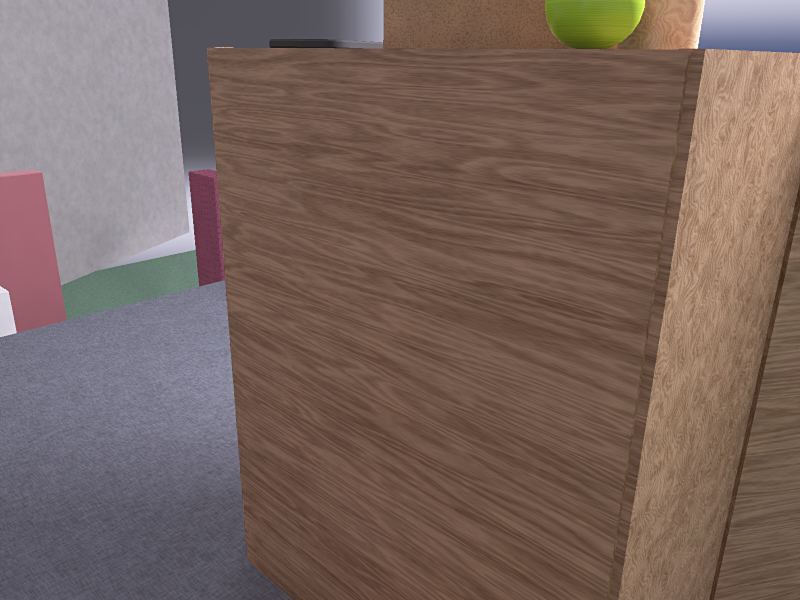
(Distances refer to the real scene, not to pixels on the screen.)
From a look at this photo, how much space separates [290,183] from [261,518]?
0.44 m

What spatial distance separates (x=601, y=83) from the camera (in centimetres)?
40.1

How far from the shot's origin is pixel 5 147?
13.230ft

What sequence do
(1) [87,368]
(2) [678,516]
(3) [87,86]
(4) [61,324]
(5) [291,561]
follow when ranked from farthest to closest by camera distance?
(3) [87,86], (4) [61,324], (1) [87,368], (5) [291,561], (2) [678,516]

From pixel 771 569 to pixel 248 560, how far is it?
630 mm

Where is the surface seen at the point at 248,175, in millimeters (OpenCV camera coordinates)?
(-155, -127, 686)

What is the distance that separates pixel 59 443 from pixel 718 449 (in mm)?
1053

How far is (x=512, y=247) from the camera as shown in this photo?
1.560ft

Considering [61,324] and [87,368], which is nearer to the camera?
[87,368]

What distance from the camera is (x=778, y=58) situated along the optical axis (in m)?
0.45

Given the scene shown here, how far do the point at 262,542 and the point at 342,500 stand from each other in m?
0.22

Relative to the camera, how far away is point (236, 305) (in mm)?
765

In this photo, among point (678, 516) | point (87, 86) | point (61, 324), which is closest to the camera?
point (678, 516)

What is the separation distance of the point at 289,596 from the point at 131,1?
5.19 metres

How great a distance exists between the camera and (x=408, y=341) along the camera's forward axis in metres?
0.57

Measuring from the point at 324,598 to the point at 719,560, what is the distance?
434mm

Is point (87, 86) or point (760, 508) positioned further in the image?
point (87, 86)

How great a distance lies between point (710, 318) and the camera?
1.574 feet

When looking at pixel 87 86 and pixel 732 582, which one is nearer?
pixel 732 582

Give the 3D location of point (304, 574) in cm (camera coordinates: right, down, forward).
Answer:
(-11.4, 32.8, 80.2)

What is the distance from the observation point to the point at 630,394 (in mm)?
437

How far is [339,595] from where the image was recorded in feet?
2.48

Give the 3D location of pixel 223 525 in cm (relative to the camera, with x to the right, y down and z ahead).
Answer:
(-25.5, 32.6, 97.0)
